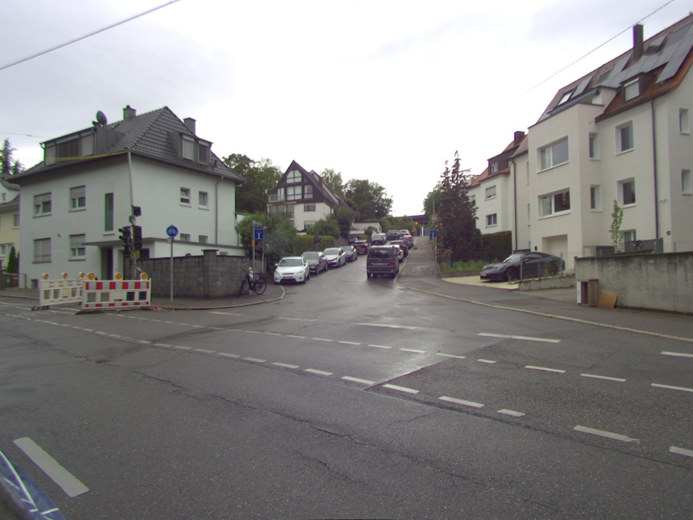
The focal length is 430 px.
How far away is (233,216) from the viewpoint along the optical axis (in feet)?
103

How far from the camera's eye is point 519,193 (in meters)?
32.2

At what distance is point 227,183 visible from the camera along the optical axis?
3090 cm

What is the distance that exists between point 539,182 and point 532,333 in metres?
22.5

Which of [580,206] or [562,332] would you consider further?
[580,206]

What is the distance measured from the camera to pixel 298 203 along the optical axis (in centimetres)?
6946

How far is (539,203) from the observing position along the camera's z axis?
2808cm

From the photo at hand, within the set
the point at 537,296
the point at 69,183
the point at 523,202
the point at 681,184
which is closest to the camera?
the point at 537,296

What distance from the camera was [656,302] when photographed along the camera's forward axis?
36.8ft

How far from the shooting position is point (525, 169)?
31.5 metres

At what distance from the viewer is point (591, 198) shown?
24.8 m

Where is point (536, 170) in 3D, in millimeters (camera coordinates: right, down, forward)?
(12543, -5694, 28124)

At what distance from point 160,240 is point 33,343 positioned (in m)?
17.9

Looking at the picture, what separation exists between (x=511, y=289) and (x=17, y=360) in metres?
16.0

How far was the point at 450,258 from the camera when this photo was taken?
29820mm

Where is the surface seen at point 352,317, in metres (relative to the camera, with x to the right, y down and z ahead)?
(0.17, 1.56, 12.01)

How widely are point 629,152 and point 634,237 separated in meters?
4.48

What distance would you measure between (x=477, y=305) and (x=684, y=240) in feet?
48.1

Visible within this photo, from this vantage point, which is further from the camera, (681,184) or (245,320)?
(681,184)

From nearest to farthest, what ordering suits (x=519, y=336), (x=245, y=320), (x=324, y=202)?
(x=519, y=336), (x=245, y=320), (x=324, y=202)

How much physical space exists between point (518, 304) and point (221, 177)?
72.8 feet

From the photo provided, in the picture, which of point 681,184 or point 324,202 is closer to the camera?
point 681,184

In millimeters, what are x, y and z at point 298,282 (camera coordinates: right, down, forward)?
(-2685, 1240, 24406)
